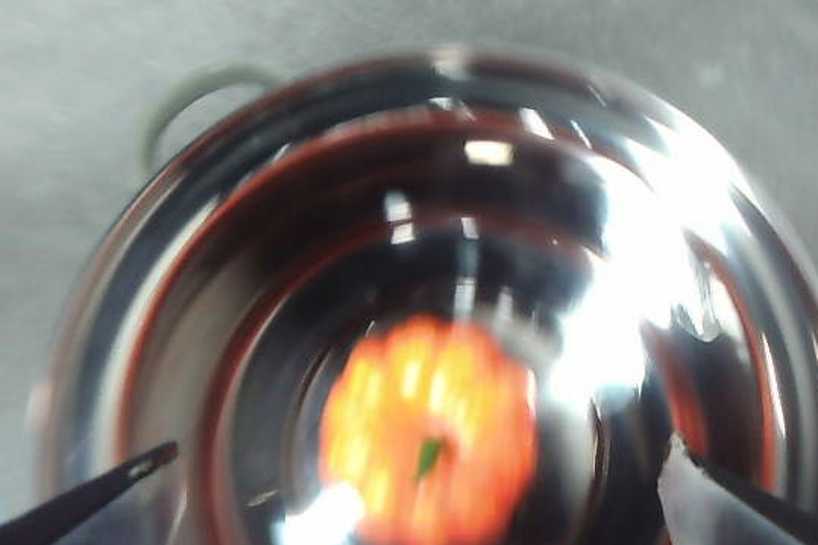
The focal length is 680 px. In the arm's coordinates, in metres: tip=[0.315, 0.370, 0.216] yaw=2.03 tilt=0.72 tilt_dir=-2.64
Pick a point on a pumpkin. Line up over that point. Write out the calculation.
Pumpkin: at (428, 430)
Where the gripper would land: (431, 508)
Gap right in the image ≈ -0.001 m
Gap up in the image ≈ 0.024 m
Image right, in the arm's axes = (cos(yaw), sin(yaw)) = (cos(2.03), sin(2.03)) = (-0.443, 0.896)
Image up, in the arm's axes = (-sin(yaw), cos(yaw)) = (-0.896, -0.443)
Move = gap right × image right + gap up × image up = -0.001 × (-0.443, 0.896) + 0.024 × (-0.896, -0.443) = (-0.021, -0.012) m
Goal = tip + move = (0.315, 0.370) + (-0.021, -0.012) = (0.294, 0.358) m
Length of the move = √((-0.021)² + (-0.012)²) = 0.024 m
Lined up to begin with (within 0.02 m)? 0.024 ≥ 0.02, so no
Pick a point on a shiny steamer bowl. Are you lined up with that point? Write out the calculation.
Shiny steamer bowl: at (539, 202)
Where the gripper would land: (431, 508)
Gap right in the image ≈ 0.040 m
Gap up in the image ≈ 0.113 m
Image right, in the arm's axes = (cos(yaw), sin(yaw)) = (cos(2.03), sin(2.03)) = (-0.443, 0.896)
Image up, in the arm's axes = (-sin(yaw), cos(yaw)) = (-0.896, -0.443)
Move = gap right × image right + gap up × image up = 0.040 × (-0.443, 0.896) + 0.113 × (-0.896, -0.443) = (-0.119, -0.014) m
Goal = tip + move = (0.315, 0.370) + (-0.119, -0.014) = (0.196, 0.356) m
Length of the move = √((-0.119)² + (-0.014)²) = 0.120 m
Lined up (within 0.02 m)? 0.120 ≥ 0.02, so no
